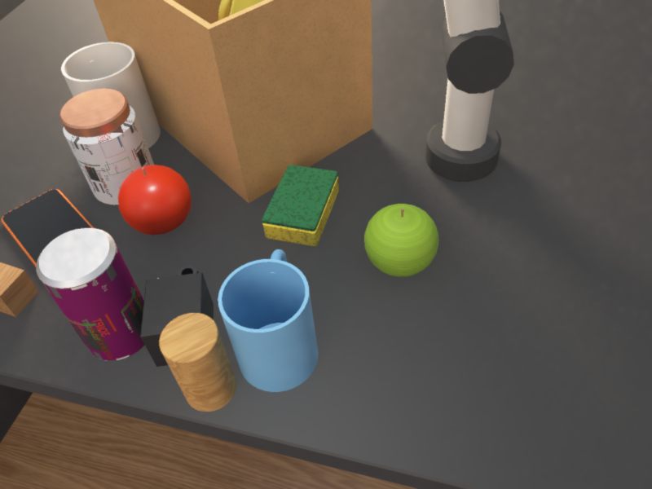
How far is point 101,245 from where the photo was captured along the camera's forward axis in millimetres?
501

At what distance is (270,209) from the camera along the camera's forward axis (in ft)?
2.121

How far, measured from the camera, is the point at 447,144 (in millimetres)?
692

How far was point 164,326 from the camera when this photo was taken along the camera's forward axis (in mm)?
526

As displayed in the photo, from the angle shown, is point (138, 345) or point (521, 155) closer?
point (138, 345)

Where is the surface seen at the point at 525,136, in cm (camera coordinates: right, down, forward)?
(25.1, -13.6, 74.7)

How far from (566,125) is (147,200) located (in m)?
0.521

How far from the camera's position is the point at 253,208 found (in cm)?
69.4

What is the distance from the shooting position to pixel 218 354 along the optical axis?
0.483 metres

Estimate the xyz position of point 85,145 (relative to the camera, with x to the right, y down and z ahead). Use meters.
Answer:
(-0.258, -0.107, 0.638)

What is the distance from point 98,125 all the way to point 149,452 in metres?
0.787

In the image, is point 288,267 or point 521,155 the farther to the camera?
point 521,155

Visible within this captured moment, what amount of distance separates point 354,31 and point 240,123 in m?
0.167

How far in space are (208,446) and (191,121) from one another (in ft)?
2.408

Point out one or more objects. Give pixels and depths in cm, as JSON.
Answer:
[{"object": "mug", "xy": [269, 306], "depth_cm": 55.8}, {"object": "sponge", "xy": [301, 205], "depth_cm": 64.8}, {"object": "cylinder", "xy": [199, 361], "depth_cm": 46.6}, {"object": "can", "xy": [94, 292], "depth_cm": 49.1}]

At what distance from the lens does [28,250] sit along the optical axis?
66.1cm

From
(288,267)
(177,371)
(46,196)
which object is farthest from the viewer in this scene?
(46,196)

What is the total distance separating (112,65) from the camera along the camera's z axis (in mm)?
767
